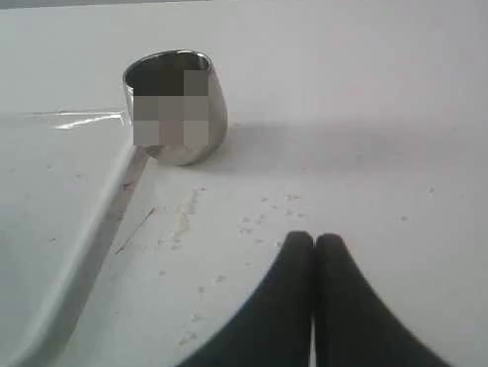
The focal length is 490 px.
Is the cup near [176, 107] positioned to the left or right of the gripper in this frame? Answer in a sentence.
Relative to the gripper, the cup near [176, 107] is on the left.
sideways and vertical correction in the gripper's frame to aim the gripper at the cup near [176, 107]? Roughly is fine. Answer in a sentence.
To center the cup near [176, 107] on the tool axis, the gripper moves 0.10 m left and 0.04 m down.
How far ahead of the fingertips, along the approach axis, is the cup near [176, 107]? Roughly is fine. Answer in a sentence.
Along where the gripper points, the separation between its tips and the cup near [176, 107] is 0.26 m.
